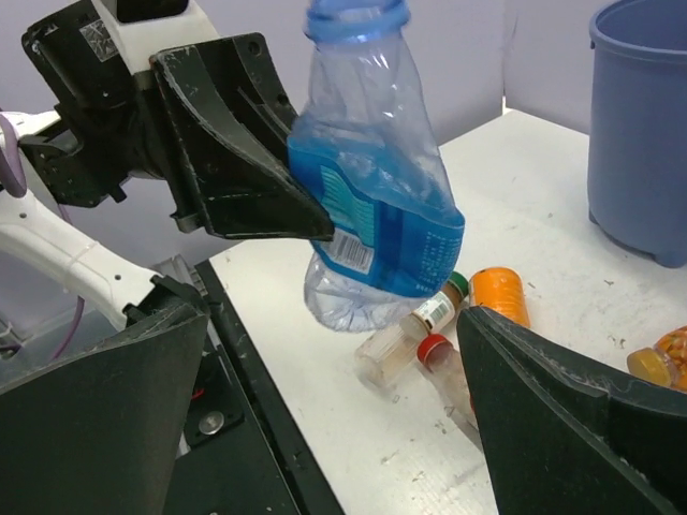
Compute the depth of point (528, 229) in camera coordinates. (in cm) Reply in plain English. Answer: The depth of point (528, 229) is 69.3 centimetres.
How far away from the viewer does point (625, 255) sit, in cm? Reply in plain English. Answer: Along the camera's viewing axis, point (625, 255) is 61.3 centimetres out.
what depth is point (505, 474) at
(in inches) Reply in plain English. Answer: In camera coordinates, point (505, 474) has a depth of 4.4 inches.
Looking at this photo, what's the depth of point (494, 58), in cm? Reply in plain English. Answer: In camera coordinates, point (494, 58) has a depth of 94.6 centimetres.
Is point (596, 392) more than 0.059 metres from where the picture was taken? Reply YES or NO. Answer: YES.
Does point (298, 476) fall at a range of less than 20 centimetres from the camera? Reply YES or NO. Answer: NO.
